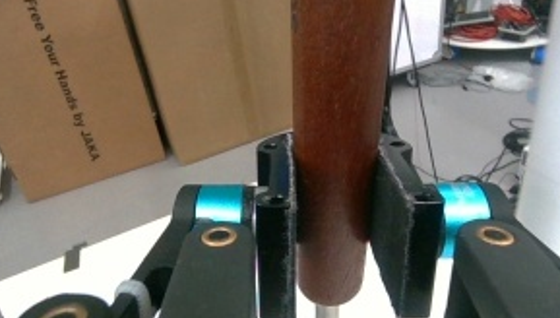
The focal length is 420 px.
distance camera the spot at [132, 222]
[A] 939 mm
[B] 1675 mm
[B]

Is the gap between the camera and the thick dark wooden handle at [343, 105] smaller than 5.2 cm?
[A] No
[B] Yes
[A]

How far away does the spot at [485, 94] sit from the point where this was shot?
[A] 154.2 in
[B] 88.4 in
[B]

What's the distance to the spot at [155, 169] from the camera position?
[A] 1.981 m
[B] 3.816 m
[A]

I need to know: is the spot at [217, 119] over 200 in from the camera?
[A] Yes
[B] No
[B]

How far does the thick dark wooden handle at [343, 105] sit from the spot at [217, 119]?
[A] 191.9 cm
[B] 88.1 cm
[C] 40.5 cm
[A]

